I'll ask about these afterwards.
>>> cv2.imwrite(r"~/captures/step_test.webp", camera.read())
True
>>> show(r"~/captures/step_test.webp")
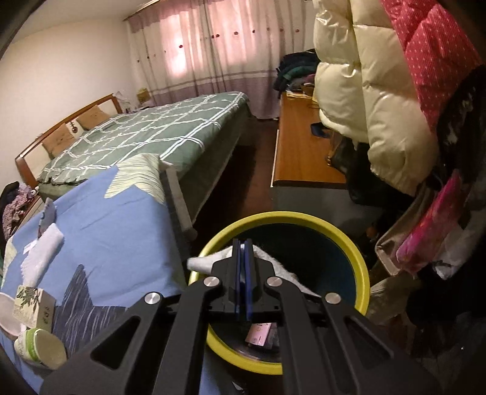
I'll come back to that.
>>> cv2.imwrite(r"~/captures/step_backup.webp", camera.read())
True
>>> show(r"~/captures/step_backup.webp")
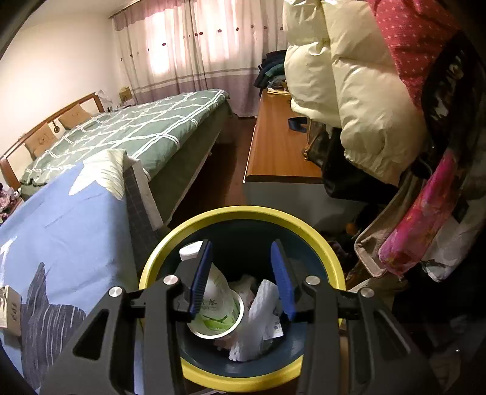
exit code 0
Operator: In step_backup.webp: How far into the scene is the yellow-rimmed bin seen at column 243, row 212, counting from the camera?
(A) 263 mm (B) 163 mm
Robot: A
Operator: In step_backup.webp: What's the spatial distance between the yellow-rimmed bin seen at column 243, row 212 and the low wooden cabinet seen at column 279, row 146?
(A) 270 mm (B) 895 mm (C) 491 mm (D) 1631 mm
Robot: C
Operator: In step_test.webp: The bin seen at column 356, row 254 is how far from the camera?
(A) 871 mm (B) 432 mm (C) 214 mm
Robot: C
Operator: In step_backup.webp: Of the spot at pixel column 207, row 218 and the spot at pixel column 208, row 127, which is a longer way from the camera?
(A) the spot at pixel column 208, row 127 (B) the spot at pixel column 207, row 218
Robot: A
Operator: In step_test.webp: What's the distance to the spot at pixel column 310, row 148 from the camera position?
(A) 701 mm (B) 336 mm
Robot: A
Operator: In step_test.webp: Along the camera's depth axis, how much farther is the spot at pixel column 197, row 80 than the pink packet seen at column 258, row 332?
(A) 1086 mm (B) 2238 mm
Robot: B
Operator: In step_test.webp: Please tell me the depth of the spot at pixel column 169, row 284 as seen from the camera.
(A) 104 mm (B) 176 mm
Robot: B
